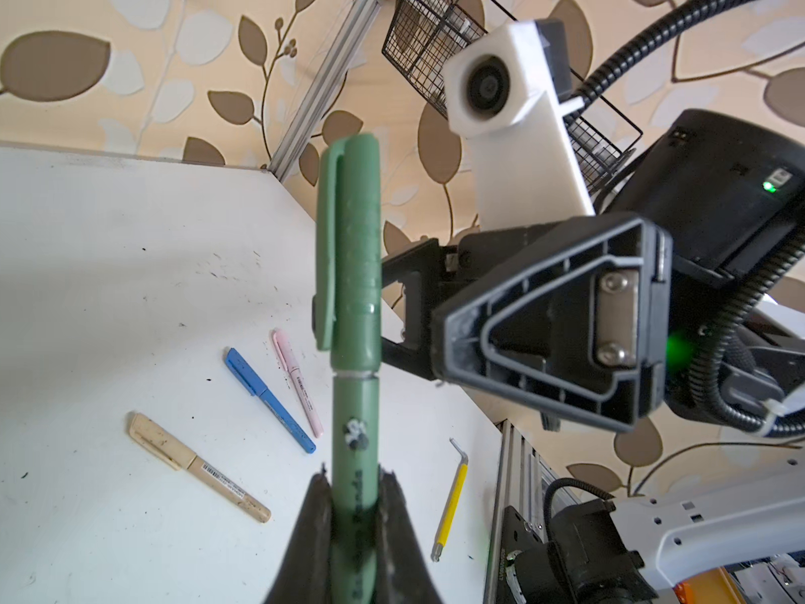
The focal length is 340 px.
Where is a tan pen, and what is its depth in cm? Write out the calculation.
Pixel: (148, 433)
Edges: (131, 421), (266, 520)
Apparent size = sqrt((266 - 131)**2 + (520 - 421)**2) = 167 px
Real size ~ 13.5 cm
Depth = focal length * real size / apparent size = 340 * 13.5 / 167 = 27.5 cm
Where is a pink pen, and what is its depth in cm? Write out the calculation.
Pixel: (282, 345)
Edges: (275, 329), (318, 437)
Apparent size = sqrt((318 - 275)**2 + (437 - 329)**2) = 116 px
Real size ~ 13.6 cm
Depth = focal length * real size / apparent size = 340 * 13.6 / 116 = 39.9 cm
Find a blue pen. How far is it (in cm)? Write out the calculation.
Pixel: (235, 361)
Edges: (227, 353), (311, 452)
Apparent size = sqrt((311 - 227)**2 + (452 - 353)**2) = 130 px
Real size ~ 13.4 cm
Depth = focal length * real size / apparent size = 340 * 13.4 / 130 = 35.0 cm
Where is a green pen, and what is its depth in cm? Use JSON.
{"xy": [349, 181], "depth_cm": 8.2}
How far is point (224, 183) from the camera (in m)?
0.60
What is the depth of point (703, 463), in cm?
56.9
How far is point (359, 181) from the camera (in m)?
0.08
